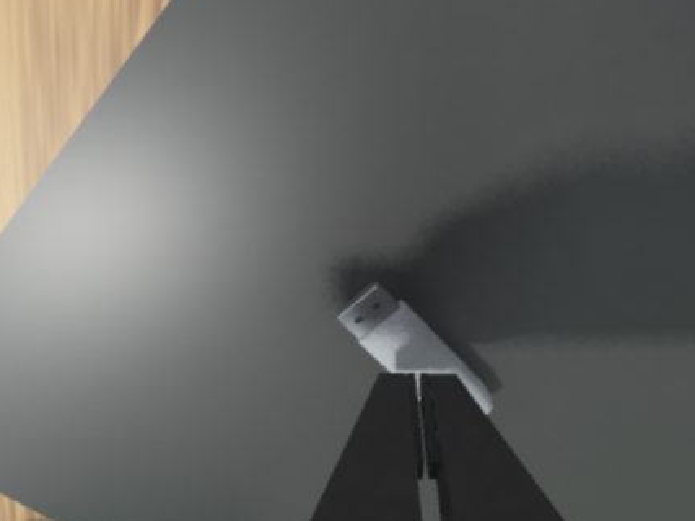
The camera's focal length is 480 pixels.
Q1. How much does the wrist need to advance for the fingertips to be even with the plug in centimetres?
A1. 0.6 centimeters.

Q2. In this image, is pixel (184,152) less than 20 centimeters from the tips of the fingers? (Y/N)
A2. Y.

Q3. How much should the claw move across and up or down to aim at pixel (319,456) in centimetres?
A3. 2.9 centimeters to the left, 3.9 centimeters down.

Q4. Along the gripper frame's vertical axis, how far is the plug from where the gripper points in centimetres?
A4. 0.8 centimeters up.

Q5. Verify: TCP axis passes within 2.8 centimeters of pixel (355,354). (Y/N)
A5. Y.

Q6. Tell me how much farther the gripper must advance to line up with pixel (319,456). In centimetres, please.
A6. 1.3 centimeters.

